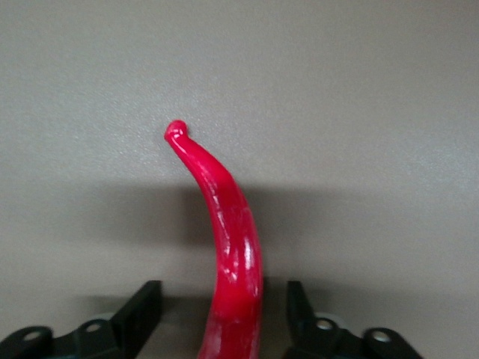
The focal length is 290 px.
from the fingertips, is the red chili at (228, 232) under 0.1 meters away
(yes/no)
Yes.
